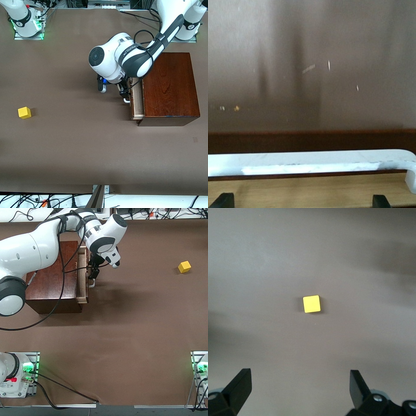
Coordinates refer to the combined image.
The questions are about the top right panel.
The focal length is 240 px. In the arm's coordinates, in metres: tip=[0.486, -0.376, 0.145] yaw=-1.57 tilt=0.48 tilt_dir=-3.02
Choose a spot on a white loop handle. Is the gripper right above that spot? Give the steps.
White loop handle: pixel (298, 163)
Where the gripper would land: (303, 200)
Gap right in the picture ≈ -0.001 m
Gap up in the picture ≈ 0.034 m
Picture right, in the arm's axes = (cos(yaw), sin(yaw)) = (cos(-1.57), sin(-1.57)) = (0.001, -1.000)
Picture up, in the arm's axes = (-sin(yaw), cos(yaw)) = (1.000, 0.001)
Move = gap right × picture right + gap up × picture up = -0.001 × (0.001, -1.000) + 0.034 × (1.000, 0.001) = (0.034, 0.001) m
Target = tip + move = (0.486, -0.376) + (0.034, 0.001) = (0.520, -0.375) m
Distance to move = √(0.034² + 0.001²) = 0.034 m
Lined up (within 0.02 m)? 0.034 ≥ 0.02, so no
